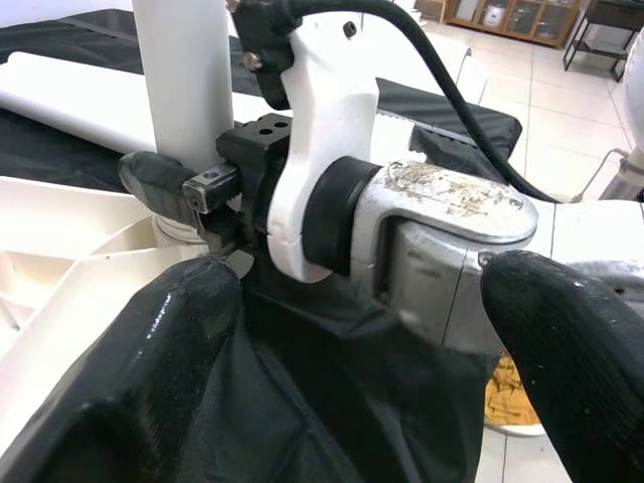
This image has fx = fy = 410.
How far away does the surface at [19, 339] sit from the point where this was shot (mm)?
140
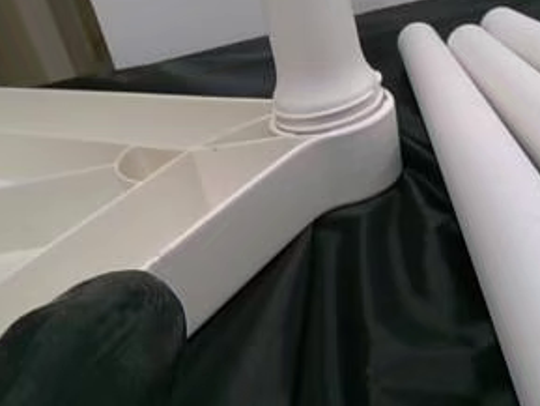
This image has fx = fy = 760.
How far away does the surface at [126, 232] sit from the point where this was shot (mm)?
260
